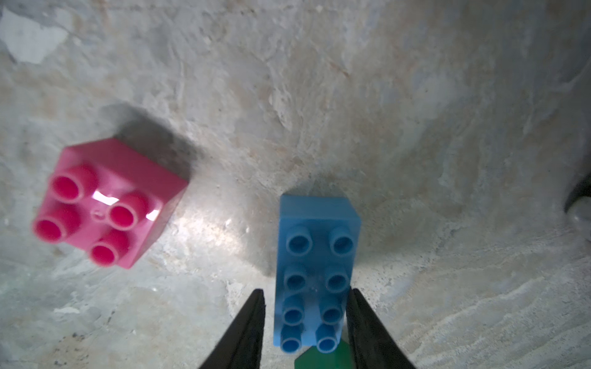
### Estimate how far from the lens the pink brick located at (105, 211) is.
Around 6.8 cm.

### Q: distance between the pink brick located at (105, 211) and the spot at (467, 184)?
Around 15.3 cm.

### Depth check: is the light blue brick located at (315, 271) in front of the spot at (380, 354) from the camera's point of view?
No.

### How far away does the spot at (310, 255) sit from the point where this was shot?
Around 8.1 cm.

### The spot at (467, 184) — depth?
Around 10.4 cm.

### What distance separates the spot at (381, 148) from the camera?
Around 9.4 cm.

